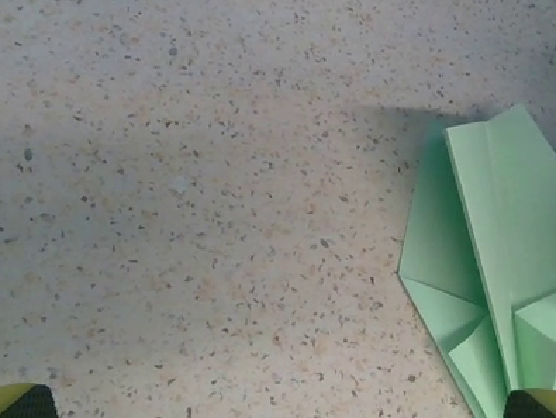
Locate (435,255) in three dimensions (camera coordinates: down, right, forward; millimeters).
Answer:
(24, 80, 281)

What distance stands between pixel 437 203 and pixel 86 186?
6.95 inches

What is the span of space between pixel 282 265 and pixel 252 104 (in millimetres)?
82

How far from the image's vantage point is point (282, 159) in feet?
0.88

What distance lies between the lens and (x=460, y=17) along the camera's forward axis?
347 mm

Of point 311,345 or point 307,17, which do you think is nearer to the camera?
point 311,345

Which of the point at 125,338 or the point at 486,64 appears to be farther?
the point at 486,64

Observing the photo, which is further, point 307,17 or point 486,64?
point 486,64

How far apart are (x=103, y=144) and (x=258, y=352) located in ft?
0.37

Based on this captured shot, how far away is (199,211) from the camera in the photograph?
24.5 cm

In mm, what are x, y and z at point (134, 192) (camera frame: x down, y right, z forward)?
(-7, -62, 238)

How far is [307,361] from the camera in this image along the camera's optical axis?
0.787 ft

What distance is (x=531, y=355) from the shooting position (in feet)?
0.85

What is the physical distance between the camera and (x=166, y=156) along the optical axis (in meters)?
0.25

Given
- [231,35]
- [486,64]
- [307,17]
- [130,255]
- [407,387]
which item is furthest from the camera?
[486,64]

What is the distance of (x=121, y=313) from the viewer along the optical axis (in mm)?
220

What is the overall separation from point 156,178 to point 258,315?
2.97 inches

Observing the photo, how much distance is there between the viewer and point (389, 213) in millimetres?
280

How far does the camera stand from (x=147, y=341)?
0.721 feet

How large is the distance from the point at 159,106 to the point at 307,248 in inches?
3.77

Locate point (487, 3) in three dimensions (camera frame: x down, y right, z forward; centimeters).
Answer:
(-13.5, 13.7, 35.9)

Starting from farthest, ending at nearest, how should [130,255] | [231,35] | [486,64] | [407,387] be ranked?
1. [486,64]
2. [231,35]
3. [407,387]
4. [130,255]

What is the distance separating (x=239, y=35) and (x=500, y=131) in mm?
145
